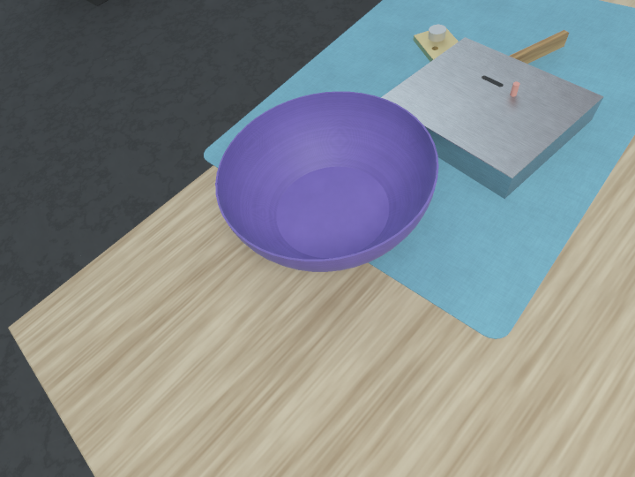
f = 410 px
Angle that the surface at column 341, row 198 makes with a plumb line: 90°
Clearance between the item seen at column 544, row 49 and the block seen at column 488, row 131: 6 millimeters
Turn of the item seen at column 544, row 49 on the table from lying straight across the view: 27°
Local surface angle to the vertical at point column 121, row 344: 90°
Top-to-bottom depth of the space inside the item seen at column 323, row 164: 72 millimeters
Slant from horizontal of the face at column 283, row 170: 44°
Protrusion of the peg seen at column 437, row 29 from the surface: 11 millimeters
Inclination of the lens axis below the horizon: 56°
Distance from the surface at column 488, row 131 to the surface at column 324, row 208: 196 millimeters
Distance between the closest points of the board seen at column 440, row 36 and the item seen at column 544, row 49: 56 millimeters
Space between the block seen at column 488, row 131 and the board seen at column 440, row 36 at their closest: 5 millimeters
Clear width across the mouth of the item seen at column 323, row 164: 210 millimeters
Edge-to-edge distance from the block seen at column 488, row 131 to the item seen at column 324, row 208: 40 millimeters
